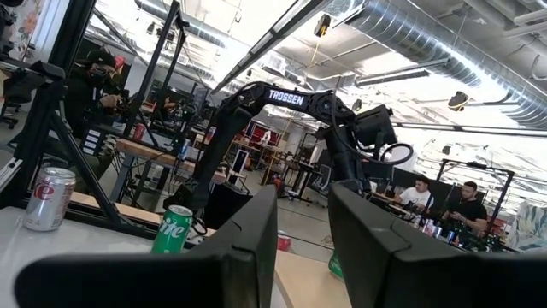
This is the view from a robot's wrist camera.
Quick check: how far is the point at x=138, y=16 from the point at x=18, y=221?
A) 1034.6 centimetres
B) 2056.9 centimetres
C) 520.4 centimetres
C) 520.4 centimetres
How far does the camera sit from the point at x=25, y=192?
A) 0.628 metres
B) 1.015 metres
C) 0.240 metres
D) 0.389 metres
A) 0.628 metres
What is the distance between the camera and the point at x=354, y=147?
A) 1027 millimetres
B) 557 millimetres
B) 557 millimetres
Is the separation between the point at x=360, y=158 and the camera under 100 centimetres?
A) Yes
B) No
A) Yes
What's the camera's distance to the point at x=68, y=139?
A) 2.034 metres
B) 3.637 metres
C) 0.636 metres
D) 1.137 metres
C) 0.636 metres
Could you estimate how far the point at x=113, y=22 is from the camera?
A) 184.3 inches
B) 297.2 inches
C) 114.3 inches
A) 184.3 inches
